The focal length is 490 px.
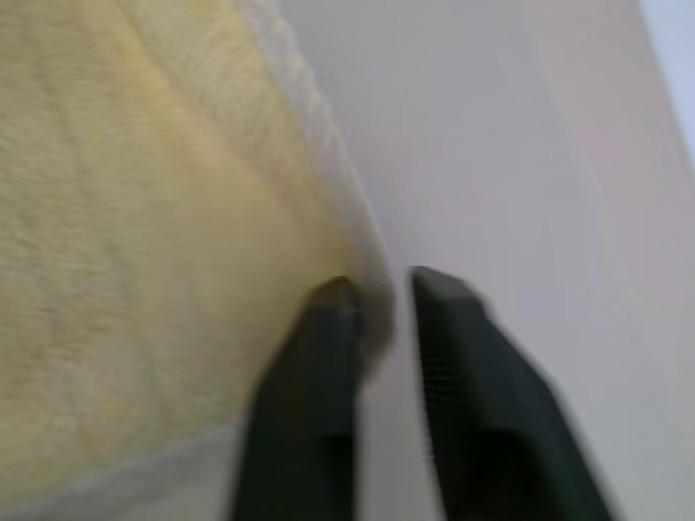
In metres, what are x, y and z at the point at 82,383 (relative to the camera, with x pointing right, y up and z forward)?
(-0.043, -0.020, 0.077)

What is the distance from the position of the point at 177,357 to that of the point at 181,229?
0.02 meters

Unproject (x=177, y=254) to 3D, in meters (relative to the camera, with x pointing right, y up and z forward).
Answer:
(-0.031, 0.001, 0.087)

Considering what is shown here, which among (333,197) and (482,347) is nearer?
(482,347)

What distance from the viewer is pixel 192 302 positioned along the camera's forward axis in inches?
3.39

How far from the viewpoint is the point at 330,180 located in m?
0.10

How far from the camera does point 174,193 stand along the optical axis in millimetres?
89

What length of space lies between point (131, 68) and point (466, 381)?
0.262ft

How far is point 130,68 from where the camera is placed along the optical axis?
0.09m

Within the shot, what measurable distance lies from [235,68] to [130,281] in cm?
4.5

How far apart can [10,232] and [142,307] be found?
0.02m

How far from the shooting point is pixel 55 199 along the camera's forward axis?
0.08 m

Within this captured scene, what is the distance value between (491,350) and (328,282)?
0.03 meters

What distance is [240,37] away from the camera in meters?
0.10

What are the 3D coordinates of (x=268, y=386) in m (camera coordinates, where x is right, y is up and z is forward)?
(-0.011, -0.018, 0.067)

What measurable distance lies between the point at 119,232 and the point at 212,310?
0.02 m

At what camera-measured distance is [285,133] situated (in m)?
0.10

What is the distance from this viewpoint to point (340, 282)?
7.8 cm

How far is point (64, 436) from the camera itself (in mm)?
74
